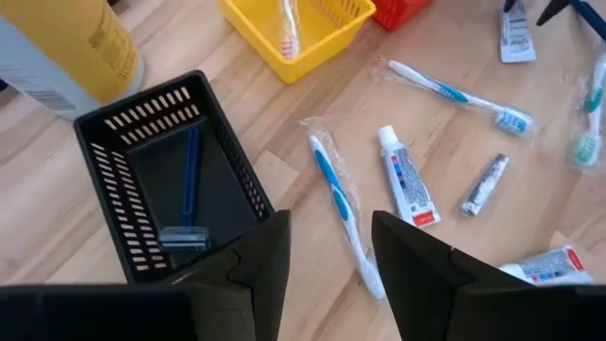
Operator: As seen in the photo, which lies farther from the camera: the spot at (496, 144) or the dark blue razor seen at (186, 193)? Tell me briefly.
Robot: The spot at (496, 144) is the more distant one.
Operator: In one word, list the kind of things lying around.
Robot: Toiletries
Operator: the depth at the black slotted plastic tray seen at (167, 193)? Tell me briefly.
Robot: Roughly 282 mm.
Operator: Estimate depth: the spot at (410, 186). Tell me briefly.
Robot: Around 286 mm.
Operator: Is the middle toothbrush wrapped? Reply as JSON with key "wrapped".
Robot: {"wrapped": true}
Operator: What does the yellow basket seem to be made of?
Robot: It seems to be made of plastic.
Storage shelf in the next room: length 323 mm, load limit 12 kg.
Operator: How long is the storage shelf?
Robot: 323 mm long
